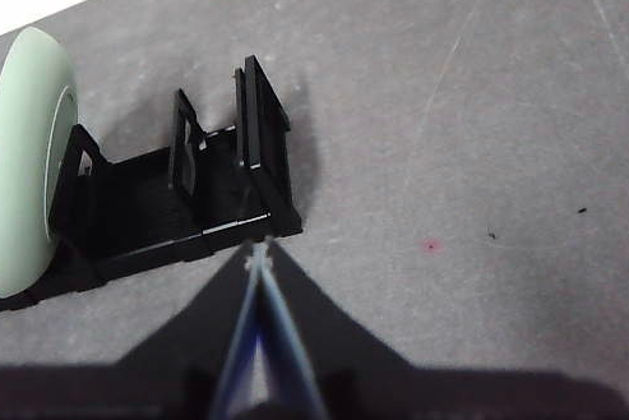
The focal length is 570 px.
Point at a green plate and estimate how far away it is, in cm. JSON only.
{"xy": [28, 158], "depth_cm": 35.7}
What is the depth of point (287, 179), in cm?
44.7
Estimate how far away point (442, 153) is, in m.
0.413
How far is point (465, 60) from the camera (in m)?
0.462
